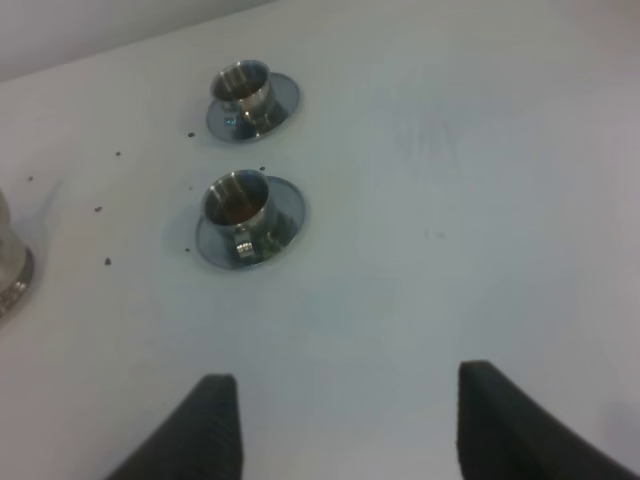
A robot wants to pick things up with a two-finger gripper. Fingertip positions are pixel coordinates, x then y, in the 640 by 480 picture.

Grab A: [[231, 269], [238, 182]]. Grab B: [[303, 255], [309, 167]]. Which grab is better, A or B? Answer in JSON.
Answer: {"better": "A", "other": "misses"}

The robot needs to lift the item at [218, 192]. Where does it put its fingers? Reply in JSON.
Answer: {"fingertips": [[191, 236], [287, 183]]}

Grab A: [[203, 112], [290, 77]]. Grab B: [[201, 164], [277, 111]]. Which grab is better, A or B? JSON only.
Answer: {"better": "A", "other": "misses"}

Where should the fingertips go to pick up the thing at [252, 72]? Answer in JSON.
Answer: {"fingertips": [[205, 122], [277, 74]]}

